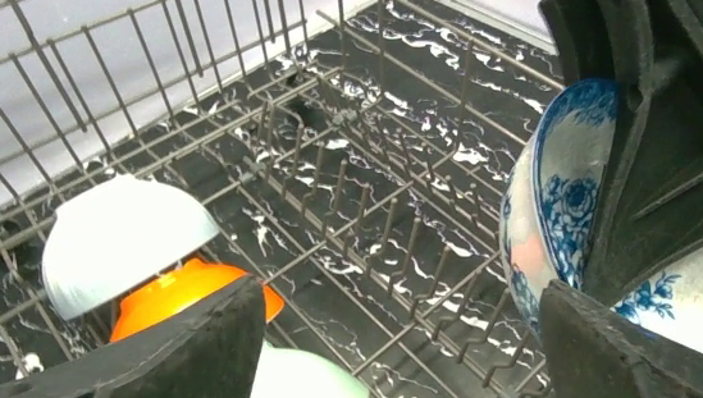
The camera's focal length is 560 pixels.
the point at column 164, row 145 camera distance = 62.4 centimetres
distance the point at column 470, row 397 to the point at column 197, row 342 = 34.9 centimetres
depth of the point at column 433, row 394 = 41.4 centimetres
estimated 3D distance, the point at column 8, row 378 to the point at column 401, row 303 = 31.1 centimetres
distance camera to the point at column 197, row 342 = 10.8 centimetres
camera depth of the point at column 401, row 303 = 47.0 centimetres
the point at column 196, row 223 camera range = 39.4 centimetres
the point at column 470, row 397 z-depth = 41.0 centimetres
